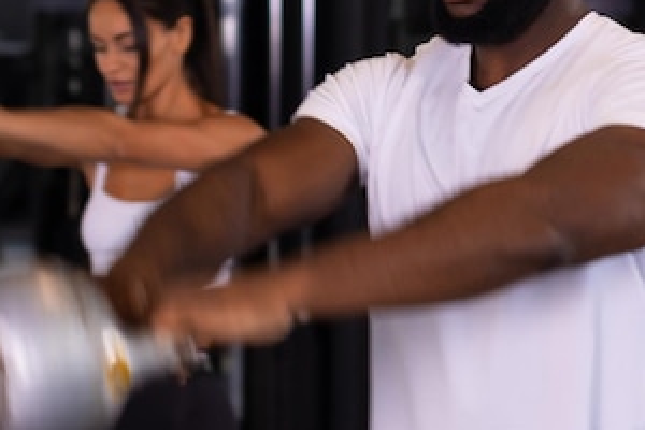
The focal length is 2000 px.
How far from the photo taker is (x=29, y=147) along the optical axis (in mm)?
2632

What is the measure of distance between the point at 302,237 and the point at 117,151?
2.21 metres

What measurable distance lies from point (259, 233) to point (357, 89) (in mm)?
210

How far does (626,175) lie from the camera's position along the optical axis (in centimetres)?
168

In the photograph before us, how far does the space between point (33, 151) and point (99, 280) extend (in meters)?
1.05

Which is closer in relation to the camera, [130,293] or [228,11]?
[130,293]

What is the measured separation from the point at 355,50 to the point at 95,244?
2050mm

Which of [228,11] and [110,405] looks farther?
[228,11]

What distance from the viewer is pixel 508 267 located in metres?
1.63

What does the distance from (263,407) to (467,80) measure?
3211mm

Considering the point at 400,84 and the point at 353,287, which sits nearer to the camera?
the point at 353,287

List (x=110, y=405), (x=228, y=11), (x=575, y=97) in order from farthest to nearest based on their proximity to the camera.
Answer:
(x=228, y=11) > (x=575, y=97) > (x=110, y=405)

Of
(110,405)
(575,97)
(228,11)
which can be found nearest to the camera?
(110,405)

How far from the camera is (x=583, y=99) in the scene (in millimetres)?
1837

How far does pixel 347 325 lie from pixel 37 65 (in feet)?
13.3

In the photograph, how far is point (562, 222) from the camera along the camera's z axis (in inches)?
64.6

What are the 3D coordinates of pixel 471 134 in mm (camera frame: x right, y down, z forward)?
(142, -77, 1918)

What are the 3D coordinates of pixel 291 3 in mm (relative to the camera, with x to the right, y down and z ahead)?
(-77, -522, 4938)

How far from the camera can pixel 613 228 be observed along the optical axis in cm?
167

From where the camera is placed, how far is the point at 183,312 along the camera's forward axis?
157 cm

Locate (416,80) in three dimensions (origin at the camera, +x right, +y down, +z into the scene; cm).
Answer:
(9, -13, 201)

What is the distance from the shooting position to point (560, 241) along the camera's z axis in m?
1.64

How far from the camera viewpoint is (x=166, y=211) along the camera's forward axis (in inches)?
72.1
